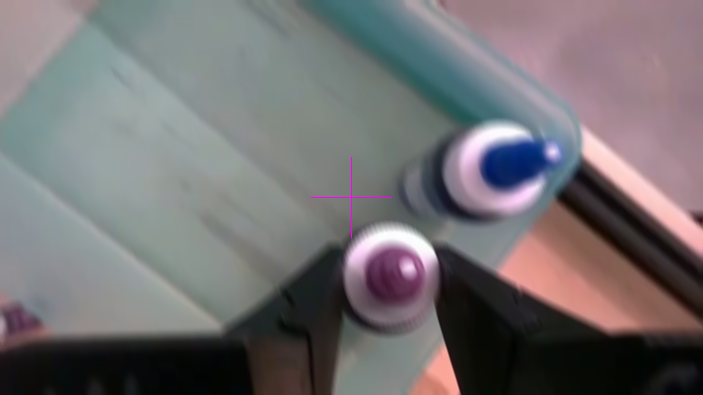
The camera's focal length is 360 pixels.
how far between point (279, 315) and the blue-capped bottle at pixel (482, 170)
Roughly 7.7 cm.
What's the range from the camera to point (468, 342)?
Roughly 7.8 cm.
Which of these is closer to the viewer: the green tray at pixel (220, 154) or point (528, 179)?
Point (528, 179).
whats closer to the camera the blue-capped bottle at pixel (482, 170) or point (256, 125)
The blue-capped bottle at pixel (482, 170).
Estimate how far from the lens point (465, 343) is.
Roughly 7.9 cm.
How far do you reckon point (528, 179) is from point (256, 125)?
Roughly 14.8 cm.
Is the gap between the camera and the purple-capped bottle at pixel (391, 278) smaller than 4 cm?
No.
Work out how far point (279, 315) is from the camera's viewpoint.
Roughly 6.4 cm.
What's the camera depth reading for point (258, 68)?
Roughly 20.1 cm.
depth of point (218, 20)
Roughly 20.1 cm.
